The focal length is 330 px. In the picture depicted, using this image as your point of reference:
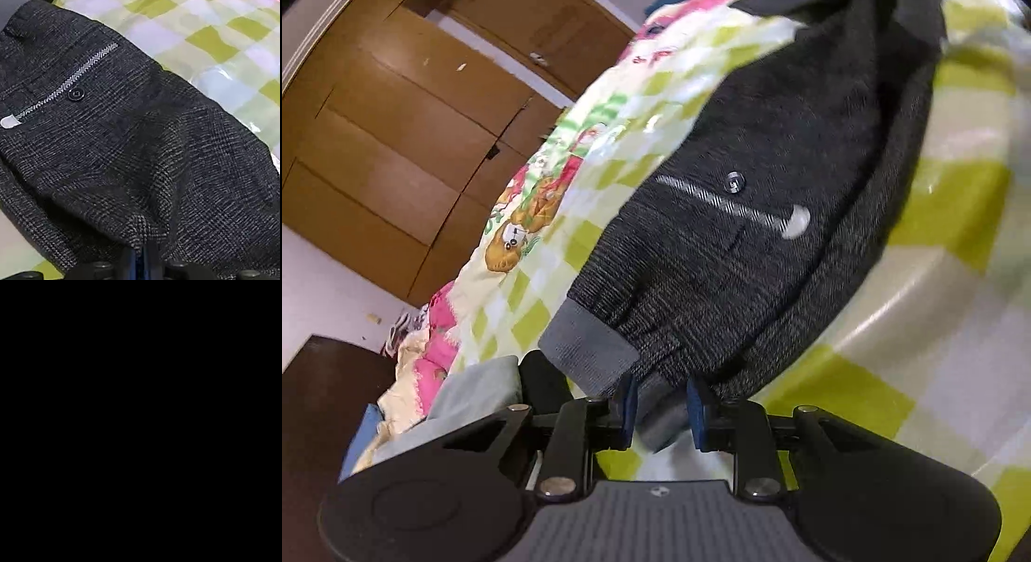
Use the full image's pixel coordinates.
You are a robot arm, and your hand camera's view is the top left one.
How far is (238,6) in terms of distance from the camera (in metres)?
0.496

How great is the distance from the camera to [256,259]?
20.4 centimetres

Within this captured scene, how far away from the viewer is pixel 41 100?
273mm

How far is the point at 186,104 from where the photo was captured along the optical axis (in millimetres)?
253

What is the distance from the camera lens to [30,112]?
26.5 cm

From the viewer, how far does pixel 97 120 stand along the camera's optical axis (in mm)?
262

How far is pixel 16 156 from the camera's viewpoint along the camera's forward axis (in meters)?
0.231

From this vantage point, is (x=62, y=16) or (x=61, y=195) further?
(x=62, y=16)

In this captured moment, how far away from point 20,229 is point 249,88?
268mm

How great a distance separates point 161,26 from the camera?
1.274 ft

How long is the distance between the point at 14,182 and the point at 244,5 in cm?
46.1

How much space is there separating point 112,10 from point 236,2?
0.755ft

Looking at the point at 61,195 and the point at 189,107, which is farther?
the point at 189,107

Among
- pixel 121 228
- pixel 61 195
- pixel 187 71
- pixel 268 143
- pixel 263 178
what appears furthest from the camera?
pixel 187 71

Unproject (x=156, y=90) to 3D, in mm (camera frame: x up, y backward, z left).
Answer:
(42, -275, -14)

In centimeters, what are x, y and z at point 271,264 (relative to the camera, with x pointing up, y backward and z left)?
(-8.5, -20.7, -9.3)

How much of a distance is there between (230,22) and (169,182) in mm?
332

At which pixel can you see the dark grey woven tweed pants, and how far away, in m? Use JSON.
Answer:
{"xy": [123, 138], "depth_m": 0.243}
